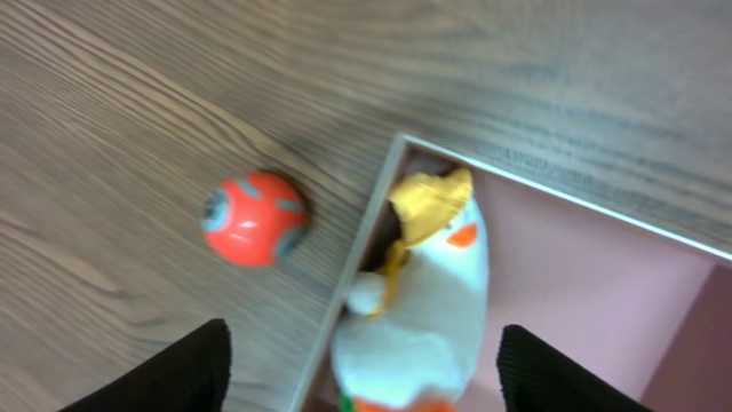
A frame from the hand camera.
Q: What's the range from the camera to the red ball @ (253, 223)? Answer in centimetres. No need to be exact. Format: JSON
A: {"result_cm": 20}
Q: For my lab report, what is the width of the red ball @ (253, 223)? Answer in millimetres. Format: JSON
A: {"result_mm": 56}
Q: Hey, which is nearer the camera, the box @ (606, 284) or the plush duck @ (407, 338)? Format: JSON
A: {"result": "plush duck"}
